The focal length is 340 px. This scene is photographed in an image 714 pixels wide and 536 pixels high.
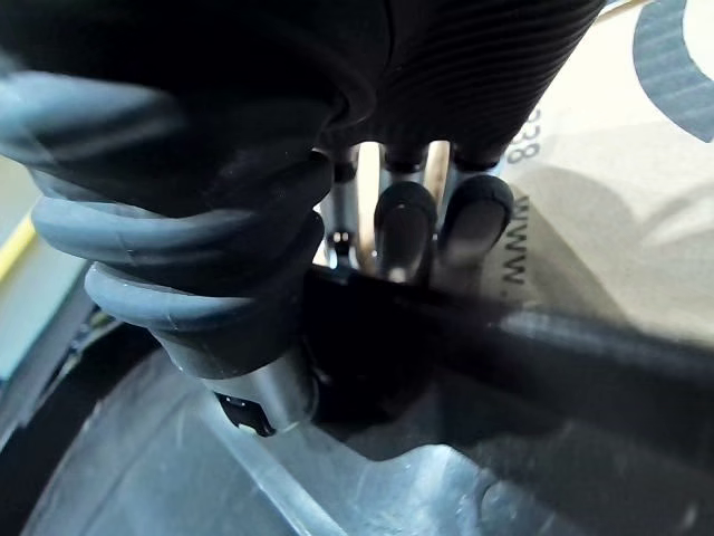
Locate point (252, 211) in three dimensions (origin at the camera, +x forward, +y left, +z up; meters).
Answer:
(0.067, 0.019, 0.014)

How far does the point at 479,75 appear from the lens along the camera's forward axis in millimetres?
79

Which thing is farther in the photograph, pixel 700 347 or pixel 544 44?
pixel 700 347

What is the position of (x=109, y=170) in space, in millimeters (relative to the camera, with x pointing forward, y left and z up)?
(47, 33, 15)

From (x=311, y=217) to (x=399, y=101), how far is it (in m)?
0.045

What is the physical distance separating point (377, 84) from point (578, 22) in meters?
0.040

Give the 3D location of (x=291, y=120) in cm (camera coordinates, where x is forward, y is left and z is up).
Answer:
(6.4, 1.1, 3.1)

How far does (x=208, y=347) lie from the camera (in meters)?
0.064

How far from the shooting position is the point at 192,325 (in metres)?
0.060

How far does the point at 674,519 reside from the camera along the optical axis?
0.085m

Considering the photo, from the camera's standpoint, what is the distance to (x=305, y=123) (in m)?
0.067

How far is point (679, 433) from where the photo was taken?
95mm

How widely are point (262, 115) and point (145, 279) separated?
36 millimetres

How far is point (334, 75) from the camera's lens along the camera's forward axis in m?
0.065

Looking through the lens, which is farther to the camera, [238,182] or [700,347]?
[700,347]

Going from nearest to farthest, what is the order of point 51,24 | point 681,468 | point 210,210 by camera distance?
1. point 51,24
2. point 210,210
3. point 681,468

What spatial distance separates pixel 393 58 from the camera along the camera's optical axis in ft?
0.241

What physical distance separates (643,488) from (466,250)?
95 millimetres

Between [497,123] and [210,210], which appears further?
[497,123]

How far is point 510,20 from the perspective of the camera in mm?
63

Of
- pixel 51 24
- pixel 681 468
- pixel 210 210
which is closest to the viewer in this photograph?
pixel 51 24

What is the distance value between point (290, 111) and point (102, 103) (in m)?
0.030
